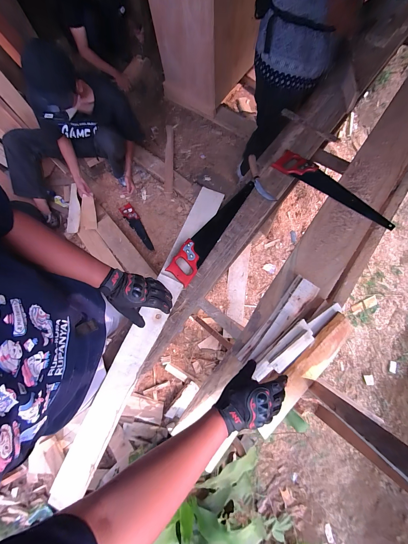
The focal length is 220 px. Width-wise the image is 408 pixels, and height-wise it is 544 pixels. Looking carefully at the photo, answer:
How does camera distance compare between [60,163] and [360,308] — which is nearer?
[60,163]

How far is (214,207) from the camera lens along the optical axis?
0.78 metres

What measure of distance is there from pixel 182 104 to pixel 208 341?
5.583 ft

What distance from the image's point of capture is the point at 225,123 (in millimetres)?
1572

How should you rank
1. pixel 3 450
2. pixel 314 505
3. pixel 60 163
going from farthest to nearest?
pixel 314 505
pixel 60 163
pixel 3 450

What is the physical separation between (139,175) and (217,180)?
1.760ft

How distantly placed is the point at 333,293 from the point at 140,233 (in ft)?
3.83

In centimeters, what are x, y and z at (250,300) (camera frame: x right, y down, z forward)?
(31.7, 19.6, 153.1)

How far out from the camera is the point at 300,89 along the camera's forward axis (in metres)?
0.90

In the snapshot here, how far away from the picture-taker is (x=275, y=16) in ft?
2.48

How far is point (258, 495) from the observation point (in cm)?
162.7

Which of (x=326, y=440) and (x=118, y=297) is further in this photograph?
(x=326, y=440)

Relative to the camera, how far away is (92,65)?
1678 mm

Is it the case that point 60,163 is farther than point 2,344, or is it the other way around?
point 60,163

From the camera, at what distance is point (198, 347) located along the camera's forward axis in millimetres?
1364

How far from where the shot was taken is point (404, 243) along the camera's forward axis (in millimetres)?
1869

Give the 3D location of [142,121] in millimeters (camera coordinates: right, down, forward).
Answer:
(-485, -1193, 1769)

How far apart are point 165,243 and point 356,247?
3.445ft

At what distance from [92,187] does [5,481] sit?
1.90m

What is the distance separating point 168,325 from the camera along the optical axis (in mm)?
713

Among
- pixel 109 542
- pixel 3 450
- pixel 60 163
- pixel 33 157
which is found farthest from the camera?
pixel 60 163

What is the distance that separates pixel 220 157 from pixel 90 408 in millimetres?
1589

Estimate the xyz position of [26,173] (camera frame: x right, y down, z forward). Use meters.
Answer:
(-1.090, -0.603, 1.364)
